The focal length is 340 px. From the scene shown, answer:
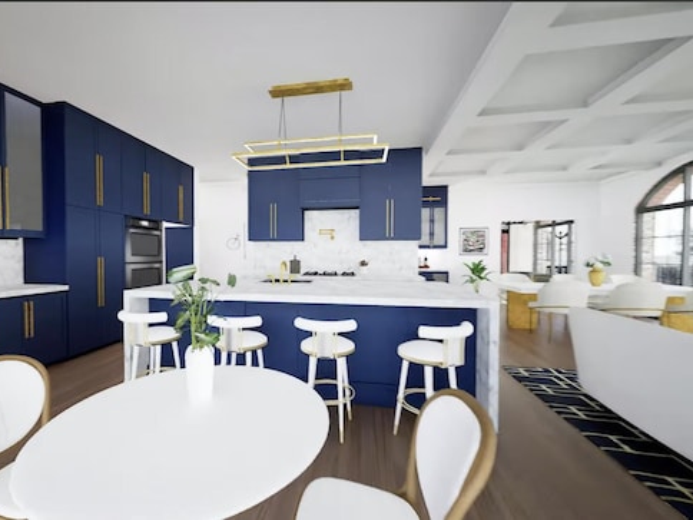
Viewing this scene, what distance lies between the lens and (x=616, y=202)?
702 cm

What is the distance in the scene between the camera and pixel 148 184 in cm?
417

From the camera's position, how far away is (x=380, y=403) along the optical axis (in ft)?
8.62

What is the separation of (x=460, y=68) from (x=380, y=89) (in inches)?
25.2

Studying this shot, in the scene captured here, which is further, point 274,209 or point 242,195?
point 242,195

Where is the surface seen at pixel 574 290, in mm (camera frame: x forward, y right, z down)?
(4648, 2813, 378)

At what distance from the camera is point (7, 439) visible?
110cm

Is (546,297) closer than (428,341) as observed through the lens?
No

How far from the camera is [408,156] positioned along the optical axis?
466cm

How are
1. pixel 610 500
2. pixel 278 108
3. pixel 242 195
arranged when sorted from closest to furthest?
pixel 610 500 → pixel 278 108 → pixel 242 195

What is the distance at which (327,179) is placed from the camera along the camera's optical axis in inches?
181

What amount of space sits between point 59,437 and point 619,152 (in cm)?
632

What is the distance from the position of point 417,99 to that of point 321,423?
306 centimetres

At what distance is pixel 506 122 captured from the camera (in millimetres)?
3608

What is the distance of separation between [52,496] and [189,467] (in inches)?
11.9

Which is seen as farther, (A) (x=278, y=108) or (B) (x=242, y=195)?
(B) (x=242, y=195)

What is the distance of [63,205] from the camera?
301 centimetres

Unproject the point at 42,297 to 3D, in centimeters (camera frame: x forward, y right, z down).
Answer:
(283, -290, 35)

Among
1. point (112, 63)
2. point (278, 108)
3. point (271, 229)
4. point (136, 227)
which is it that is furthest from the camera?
point (271, 229)

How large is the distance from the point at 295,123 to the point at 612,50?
8.51 ft

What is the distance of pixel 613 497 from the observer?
6.07ft

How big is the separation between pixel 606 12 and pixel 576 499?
7.00 feet

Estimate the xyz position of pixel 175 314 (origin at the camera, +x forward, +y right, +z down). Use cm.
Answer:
(262, -144, 45)
